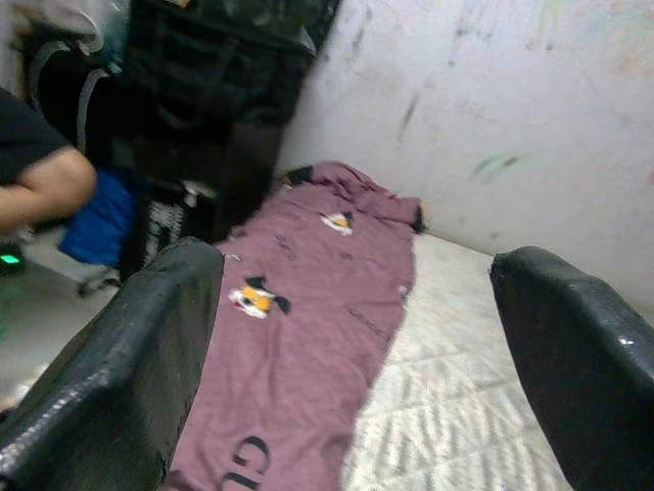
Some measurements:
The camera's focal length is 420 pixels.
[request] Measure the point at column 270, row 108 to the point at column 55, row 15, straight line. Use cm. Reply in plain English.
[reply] Straight-line distance, the point at column 270, row 108 to the point at column 55, row 15: 78.4 cm.
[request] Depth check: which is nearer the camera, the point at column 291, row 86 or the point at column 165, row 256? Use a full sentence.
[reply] Checking the point at column 291, row 86 against the point at column 165, row 256, the one with less depth is the point at column 165, row 256.
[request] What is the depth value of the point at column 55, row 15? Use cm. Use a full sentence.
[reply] Measured from the camera, the point at column 55, row 15 is 125.8 cm away.
